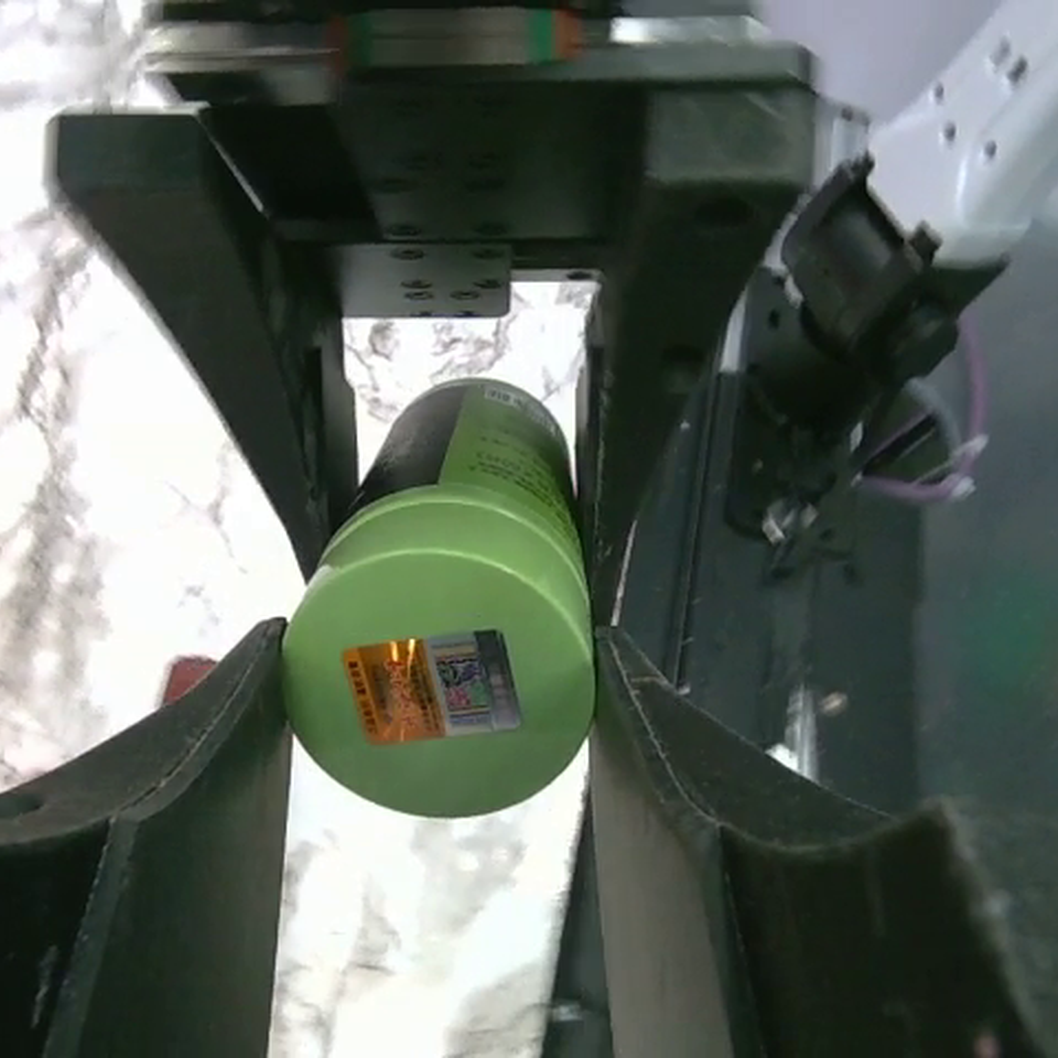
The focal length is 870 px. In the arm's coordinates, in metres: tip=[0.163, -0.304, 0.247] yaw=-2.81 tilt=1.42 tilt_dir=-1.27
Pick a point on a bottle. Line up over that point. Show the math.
Bottle: pixel (439, 638)
Where the gripper would land: (449, 648)
Error right in the picture ≈ -0.004 m
Error up in the picture ≈ -0.007 m
Picture right, in the arm's axes = (cos(yaw), sin(yaw)) = (cos(-2.81), sin(-2.81)) = (-0.946, -0.326)
Picture up, in the arm's axes = (-sin(yaw), cos(yaw)) = (0.326, -0.946)
Move = error right × picture right + error up × picture up = -0.004 × (-0.946, -0.326) + (-0.007) × (0.326, -0.946) = (0.002, 0.008) m
New position = tip + move = (0.163, -0.304) + (0.002, 0.008) = (0.165, -0.296) m
Length of the move = √(0.002² + 0.008²) = 0.008 m
Lined up already (within 0.02 m)? 0.008 < 0.02, so yes
